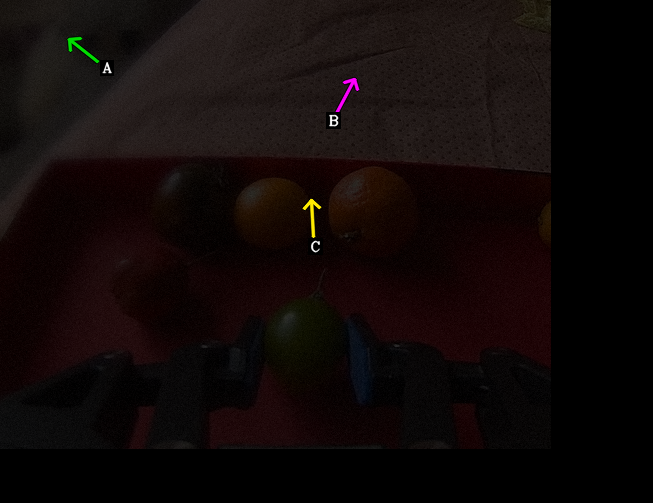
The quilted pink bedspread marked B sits 297 millimeters from the camera.
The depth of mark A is 685 millimeters.
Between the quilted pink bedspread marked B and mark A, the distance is 625 millimeters.
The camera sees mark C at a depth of 220 millimeters.
